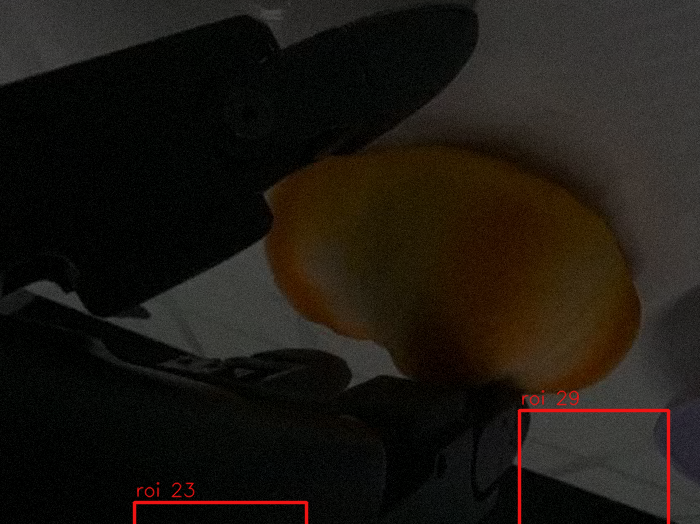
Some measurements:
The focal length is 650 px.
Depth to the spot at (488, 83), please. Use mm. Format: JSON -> {"answer_mm": 137}
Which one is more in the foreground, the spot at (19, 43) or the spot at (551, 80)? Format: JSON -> {"answer": "spot at (551, 80)"}
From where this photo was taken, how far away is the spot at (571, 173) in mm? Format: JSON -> {"answer_mm": 152}
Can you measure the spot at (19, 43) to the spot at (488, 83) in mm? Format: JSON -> {"answer_mm": 144}
